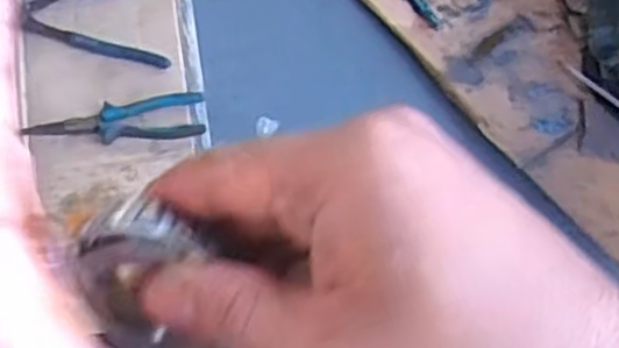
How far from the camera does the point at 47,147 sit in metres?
0.86

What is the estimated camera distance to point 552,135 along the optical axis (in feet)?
2.88

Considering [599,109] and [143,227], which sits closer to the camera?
[143,227]

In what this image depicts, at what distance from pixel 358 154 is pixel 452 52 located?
2.448ft

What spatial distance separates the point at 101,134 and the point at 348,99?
266 mm

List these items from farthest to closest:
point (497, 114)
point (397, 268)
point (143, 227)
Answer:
point (497, 114) > point (143, 227) > point (397, 268)

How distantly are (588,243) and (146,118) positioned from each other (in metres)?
0.47

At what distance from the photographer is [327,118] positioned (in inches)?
36.10

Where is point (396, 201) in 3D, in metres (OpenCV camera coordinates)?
(0.019, 0.006, 0.186)

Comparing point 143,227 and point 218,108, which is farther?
point 218,108

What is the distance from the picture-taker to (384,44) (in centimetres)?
93.3

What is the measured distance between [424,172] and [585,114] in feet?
2.46

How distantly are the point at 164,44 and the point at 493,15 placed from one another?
374 millimetres

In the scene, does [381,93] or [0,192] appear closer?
[0,192]

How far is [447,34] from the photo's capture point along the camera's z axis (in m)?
0.93

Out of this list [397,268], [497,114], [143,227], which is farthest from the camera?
[497,114]

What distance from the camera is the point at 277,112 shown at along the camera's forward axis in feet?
2.99

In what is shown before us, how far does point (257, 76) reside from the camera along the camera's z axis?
36.72 inches

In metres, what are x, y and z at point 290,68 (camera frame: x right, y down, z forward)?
(-0.022, -0.119, 0.935)

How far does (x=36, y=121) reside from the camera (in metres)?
0.88

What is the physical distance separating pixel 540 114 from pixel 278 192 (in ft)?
2.41

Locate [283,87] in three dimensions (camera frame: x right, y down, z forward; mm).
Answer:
(-29, -95, 925)

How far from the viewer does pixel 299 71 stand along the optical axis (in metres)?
0.93
